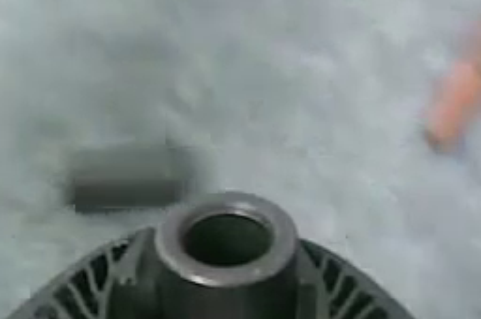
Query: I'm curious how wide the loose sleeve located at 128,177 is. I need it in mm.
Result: 19 millimetres
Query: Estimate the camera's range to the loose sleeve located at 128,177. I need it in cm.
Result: 24.7 centimetres
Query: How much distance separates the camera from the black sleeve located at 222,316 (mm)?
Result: 115 millimetres
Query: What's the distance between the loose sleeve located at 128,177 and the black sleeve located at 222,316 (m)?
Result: 0.137 metres
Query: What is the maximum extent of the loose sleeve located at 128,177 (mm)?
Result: 41 millimetres
